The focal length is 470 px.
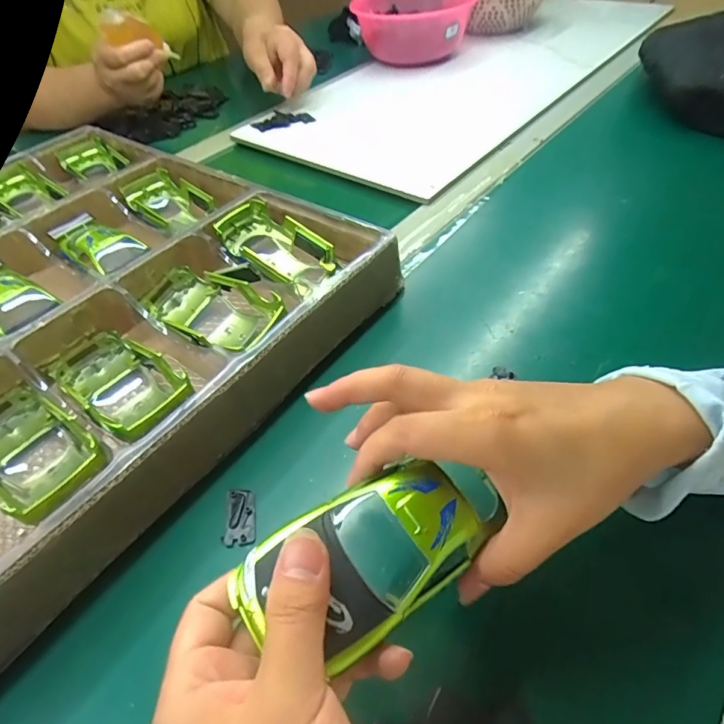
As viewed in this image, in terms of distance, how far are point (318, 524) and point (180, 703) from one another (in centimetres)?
6.8

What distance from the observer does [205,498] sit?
0.28 meters

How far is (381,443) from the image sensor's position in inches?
7.76

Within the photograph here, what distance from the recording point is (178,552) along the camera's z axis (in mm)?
265

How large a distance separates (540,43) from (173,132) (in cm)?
60.7

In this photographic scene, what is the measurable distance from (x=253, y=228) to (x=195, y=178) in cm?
11.6

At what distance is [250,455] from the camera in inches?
11.76

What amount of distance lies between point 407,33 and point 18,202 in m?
0.56

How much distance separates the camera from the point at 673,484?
0.693 feet

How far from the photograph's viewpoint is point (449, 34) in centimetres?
70.4

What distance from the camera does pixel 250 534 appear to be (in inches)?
10.51

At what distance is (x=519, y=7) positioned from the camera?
2.508 ft

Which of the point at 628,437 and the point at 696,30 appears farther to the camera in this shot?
the point at 696,30

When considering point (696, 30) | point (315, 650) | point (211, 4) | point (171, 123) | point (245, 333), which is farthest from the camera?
point (211, 4)

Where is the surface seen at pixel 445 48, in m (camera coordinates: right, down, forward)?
(0.122, -0.458, 0.688)

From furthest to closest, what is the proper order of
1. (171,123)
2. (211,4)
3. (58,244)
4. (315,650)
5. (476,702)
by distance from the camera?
1. (211,4)
2. (171,123)
3. (58,244)
4. (476,702)
5. (315,650)

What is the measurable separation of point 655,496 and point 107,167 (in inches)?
24.91

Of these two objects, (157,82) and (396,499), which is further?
(157,82)

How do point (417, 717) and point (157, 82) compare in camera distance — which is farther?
point (157, 82)

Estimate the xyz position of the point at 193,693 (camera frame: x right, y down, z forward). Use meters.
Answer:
(-0.052, 0.102, 0.145)

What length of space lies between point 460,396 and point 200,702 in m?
0.14

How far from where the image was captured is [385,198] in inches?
20.29

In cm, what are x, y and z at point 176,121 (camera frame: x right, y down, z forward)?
(-26.5, -34.3, 67.2)
